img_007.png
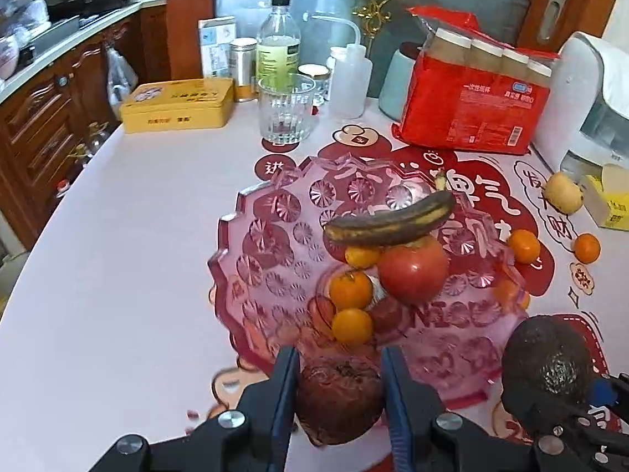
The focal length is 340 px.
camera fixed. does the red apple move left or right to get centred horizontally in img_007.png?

left

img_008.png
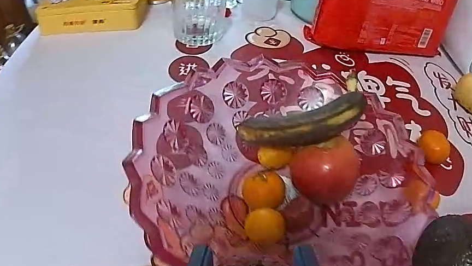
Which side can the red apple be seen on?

right

